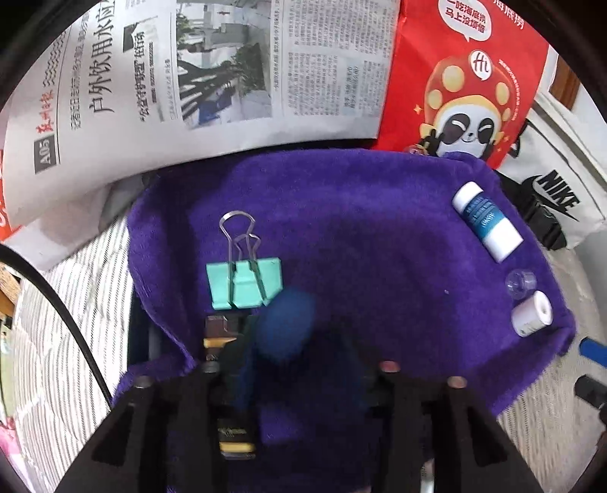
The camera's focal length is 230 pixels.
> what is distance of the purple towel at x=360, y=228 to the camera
about 17.0 cm
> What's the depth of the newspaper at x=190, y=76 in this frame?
about 9.8 cm
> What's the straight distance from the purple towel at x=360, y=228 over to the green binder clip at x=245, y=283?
about 9.6 cm
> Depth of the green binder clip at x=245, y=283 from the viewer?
about 12.6 cm
